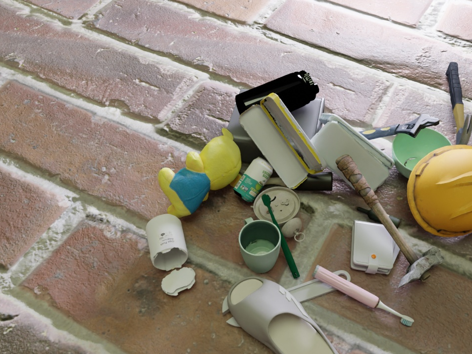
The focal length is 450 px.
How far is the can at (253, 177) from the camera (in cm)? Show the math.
Edges: (265, 160), (240, 197)
Real size ~ 10.4 cm
Size in the image = sqrt((265 - 240)**2 + (197 - 160)**2) = 45 px
Distance = focal length * real size / size in the image = 450 * 10.4 / 45 = 104.0 cm
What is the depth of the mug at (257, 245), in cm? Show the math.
Edges: (260, 220), (260, 273)
Real size ~ 11.3 cm
Size in the image = 273 - 220 = 53 px
Distance = focal length * real size / size in the image = 450 * 11.3 / 53 = 95.9 cm
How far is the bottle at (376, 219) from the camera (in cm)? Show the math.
Edges: (357, 210), (401, 222)
Real size ~ 10.5 cm
Size in the image = sqrt((401 - 357)**2 + (222 - 210)**2) = 46 px
Distance = focal length * real size / size in the image = 450 * 10.5 / 46 = 102.7 cm
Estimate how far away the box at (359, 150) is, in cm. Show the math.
Edges: (320, 118), (389, 175)
Real size ~ 21.1 cm
Size in the image = sqrt((389 - 320)**2 + (175 - 118)**2) = 89 px
Distance = focal length * real size / size in the image = 450 * 21.1 / 89 = 106.7 cm
